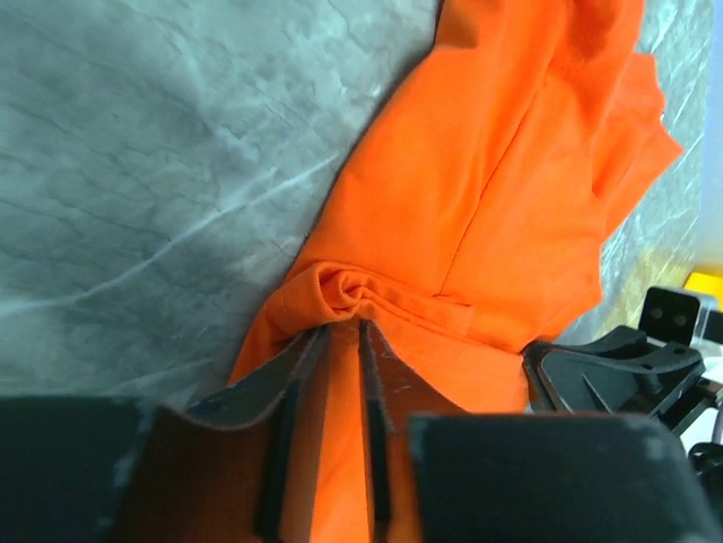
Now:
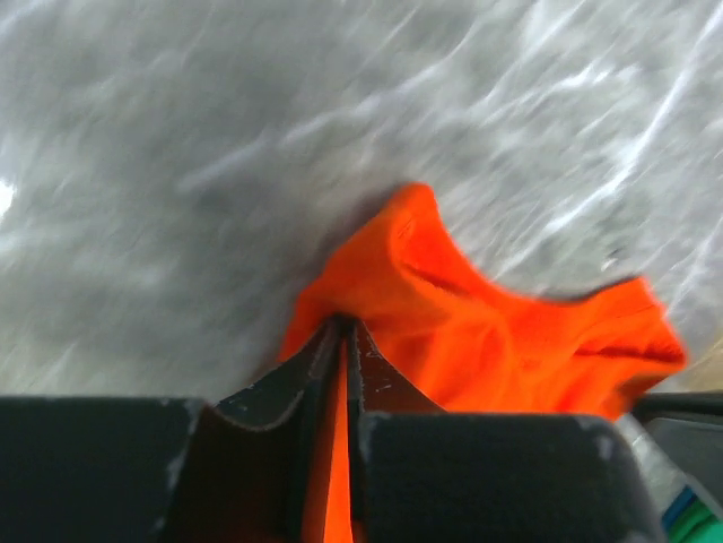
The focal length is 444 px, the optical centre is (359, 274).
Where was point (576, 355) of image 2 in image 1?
hidden
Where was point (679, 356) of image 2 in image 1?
hidden
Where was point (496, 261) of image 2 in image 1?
hidden
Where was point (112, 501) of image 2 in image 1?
on the gripper
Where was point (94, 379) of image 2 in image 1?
hidden
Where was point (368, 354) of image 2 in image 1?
on the gripper
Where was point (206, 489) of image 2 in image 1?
on the gripper
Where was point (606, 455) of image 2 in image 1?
on the gripper
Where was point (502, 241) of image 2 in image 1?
hidden
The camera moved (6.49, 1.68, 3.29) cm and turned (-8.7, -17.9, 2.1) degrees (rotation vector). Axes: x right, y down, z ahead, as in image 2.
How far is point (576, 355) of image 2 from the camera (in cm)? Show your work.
In image 1: hidden, so can't triangulate
Depth by eye: about 22.3 cm
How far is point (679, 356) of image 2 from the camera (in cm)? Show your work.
In image 1: hidden, so can't triangulate
Depth by eye: about 24.8 cm
